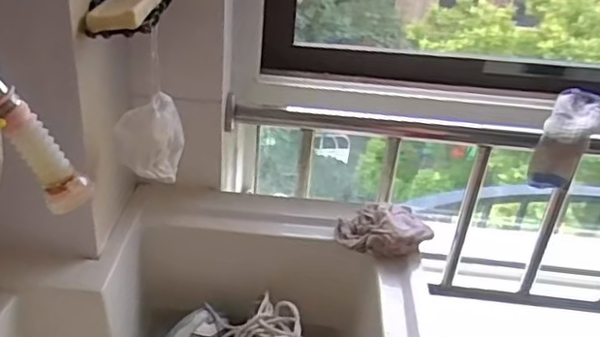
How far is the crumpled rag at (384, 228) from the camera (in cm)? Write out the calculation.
Opposite edges: (336, 225), (433, 237)
Actual size ≈ 14.0 cm
Apparent size = √((433 - 336)² + (237 - 225)²) = 98 px
Focal length ≈ 600 px
Depth = focal length × actual size / apparent size = 600 × 14.0 / 98 = 85.7 cm
